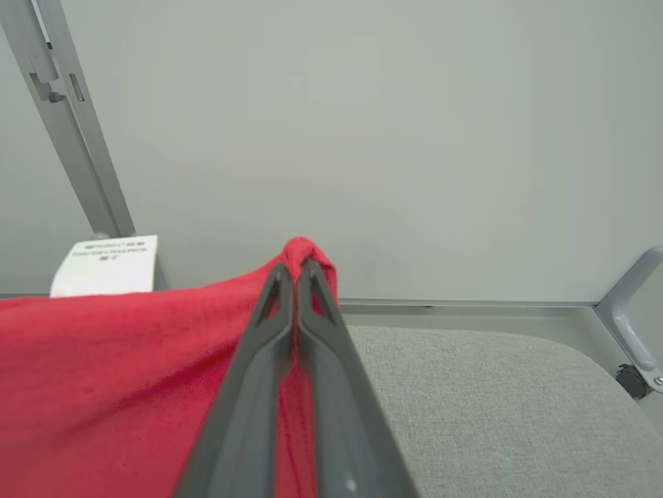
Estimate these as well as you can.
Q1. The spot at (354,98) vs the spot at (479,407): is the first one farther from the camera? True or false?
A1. true

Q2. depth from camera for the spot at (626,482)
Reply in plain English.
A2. Somewhere near 276 mm.

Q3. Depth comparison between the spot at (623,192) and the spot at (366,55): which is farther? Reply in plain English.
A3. The spot at (623,192) lies farther out.

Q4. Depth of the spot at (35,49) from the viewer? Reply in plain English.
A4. Maybe 371 mm.

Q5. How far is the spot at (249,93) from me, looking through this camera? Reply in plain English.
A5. That's 440 mm.

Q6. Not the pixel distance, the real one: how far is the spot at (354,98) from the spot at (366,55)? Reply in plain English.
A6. Roughly 52 mm.

